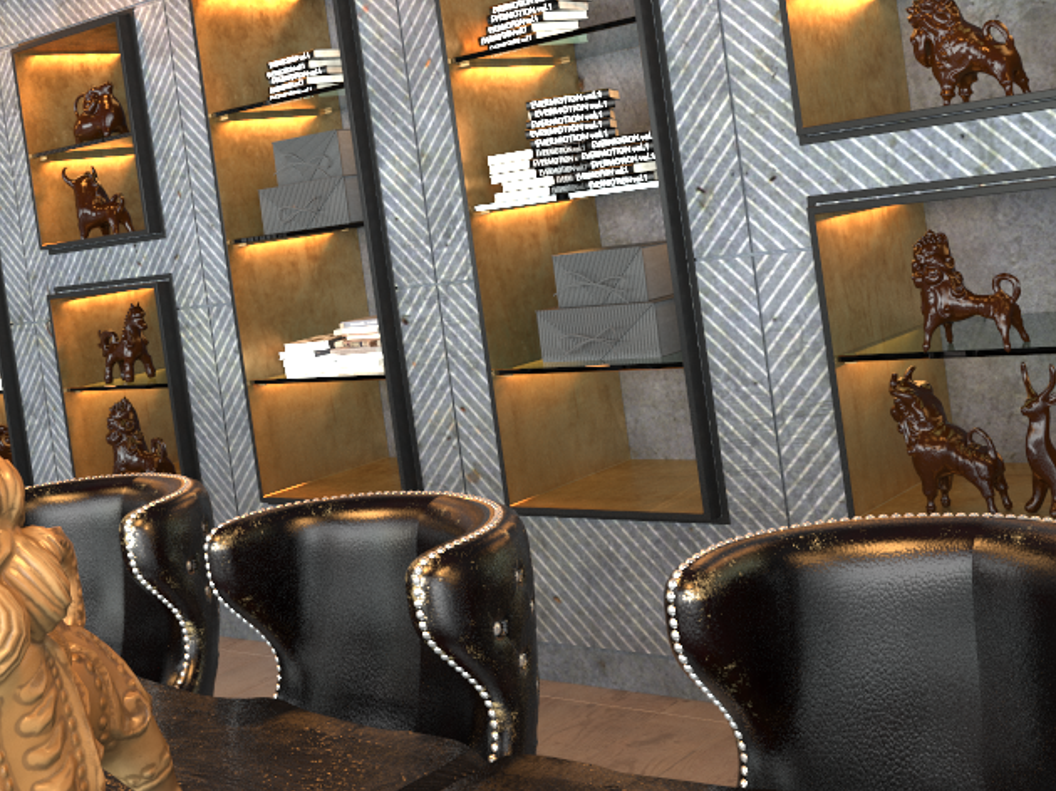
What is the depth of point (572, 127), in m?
4.33
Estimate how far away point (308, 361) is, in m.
5.16
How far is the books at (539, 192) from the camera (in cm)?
442.7
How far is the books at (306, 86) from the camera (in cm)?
506.1
